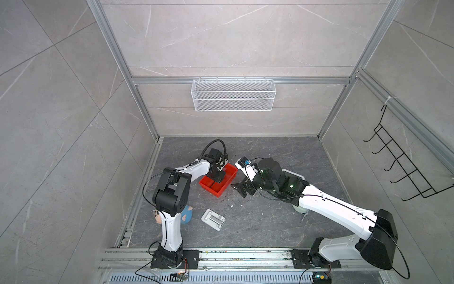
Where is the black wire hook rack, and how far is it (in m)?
(412, 171), 0.637 m
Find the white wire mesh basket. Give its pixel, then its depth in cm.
(204, 96), 90.7 cm
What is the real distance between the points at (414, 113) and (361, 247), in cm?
55.2
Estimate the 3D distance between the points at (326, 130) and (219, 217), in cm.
94.0
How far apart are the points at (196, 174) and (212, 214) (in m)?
0.323
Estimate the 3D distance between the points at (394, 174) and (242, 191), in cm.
65.1
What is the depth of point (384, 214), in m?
0.431
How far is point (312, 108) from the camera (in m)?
1.102
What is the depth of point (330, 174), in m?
1.047
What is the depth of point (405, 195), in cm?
68.4
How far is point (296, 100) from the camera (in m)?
1.057
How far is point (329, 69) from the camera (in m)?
0.914
